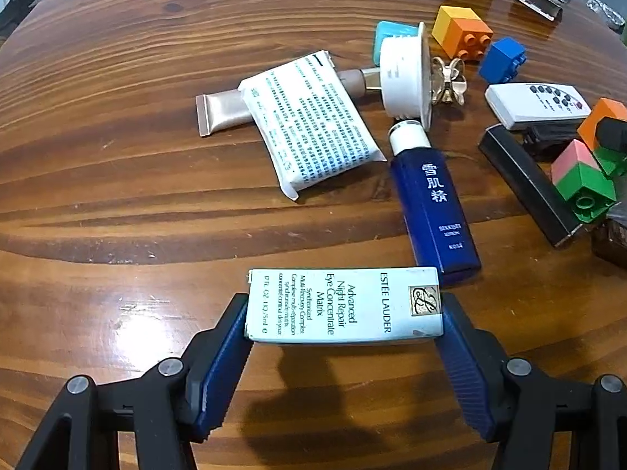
Between the claim that the pink-green block at pixel (575, 153) is further left than the blue bottle at pixel (440, 238) and the claim that the blue bottle at pixel (440, 238) is further left than the pink-green block at pixel (575, 153), which is mistaken, the first claim or the second claim? -> The first claim
If the photo were rotated 90 degrees clockwise, would the pink-green block at pixel (575, 153) appear above or below the blue bottle at pixel (440, 238)? -> Below
If pixel rows were numbered from the bottom of the photo upward, which of the pink-green block at pixel (575, 153) or the blue bottle at pixel (440, 238) would sit on a higher-numbered row? -> The pink-green block
